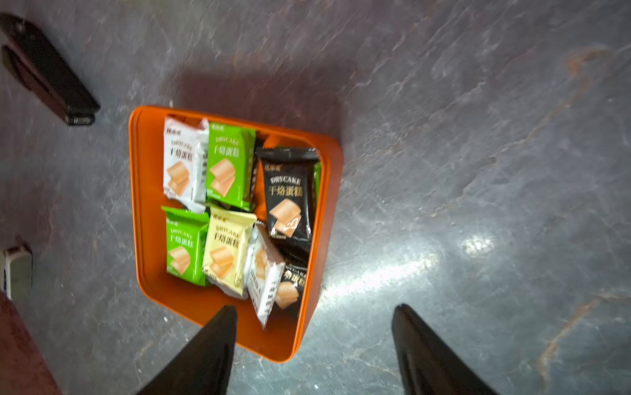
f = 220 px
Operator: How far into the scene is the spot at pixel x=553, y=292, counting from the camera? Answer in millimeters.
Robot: 168 millimeters
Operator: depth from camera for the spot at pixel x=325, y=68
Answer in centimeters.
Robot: 19.0 centimeters
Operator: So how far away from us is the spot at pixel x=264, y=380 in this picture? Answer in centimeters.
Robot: 28.9 centimeters
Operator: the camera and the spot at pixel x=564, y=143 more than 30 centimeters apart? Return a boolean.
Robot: False
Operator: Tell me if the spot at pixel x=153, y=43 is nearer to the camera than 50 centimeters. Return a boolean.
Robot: True
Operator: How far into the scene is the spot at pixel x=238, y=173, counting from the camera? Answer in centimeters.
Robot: 20.4 centimeters
